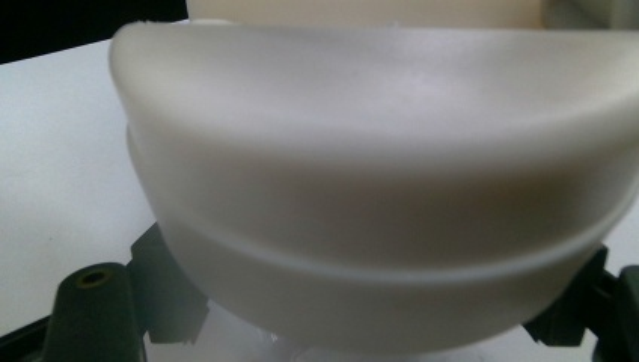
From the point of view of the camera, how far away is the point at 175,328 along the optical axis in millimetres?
71

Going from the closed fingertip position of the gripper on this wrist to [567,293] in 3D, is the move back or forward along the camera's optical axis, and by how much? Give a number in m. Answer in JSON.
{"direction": "back", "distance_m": 0.040}

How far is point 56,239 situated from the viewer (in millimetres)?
159

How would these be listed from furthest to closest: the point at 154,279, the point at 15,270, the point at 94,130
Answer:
the point at 94,130, the point at 15,270, the point at 154,279

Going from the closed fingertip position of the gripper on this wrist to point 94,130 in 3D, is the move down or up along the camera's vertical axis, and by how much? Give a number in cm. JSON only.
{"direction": "up", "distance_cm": 4.5}

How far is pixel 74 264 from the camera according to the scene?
5.83 inches

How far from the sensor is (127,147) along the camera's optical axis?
0.699 feet

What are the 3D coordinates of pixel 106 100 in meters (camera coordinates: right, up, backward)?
(-0.170, 0.066, -0.261)

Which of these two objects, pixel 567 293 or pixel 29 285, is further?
pixel 29 285

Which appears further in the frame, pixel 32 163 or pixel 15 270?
pixel 32 163

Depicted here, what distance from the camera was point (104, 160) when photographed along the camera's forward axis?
0.204 meters

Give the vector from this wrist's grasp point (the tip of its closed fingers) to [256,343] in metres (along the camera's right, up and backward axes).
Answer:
(-0.032, -0.052, -0.010)

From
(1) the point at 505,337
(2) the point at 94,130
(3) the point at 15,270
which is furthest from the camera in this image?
(2) the point at 94,130

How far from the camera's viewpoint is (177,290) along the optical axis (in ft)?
0.233

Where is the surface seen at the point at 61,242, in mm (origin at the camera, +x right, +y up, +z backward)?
(-125, -29, -158)

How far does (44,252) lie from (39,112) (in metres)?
0.152

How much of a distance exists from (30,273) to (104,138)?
0.107m

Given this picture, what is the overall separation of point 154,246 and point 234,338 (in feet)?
0.222

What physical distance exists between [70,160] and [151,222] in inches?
3.40

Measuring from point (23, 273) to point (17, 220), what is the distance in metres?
0.039

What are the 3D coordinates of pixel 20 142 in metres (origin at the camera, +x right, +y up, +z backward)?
(-0.200, 0.026, -0.218)

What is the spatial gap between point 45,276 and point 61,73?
0.791 feet

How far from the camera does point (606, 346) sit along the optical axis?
67 mm

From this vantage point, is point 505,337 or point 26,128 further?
point 26,128

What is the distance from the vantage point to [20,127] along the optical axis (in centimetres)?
23.1

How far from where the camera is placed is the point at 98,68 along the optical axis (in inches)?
12.06

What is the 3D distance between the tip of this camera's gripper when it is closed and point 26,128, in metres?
0.250
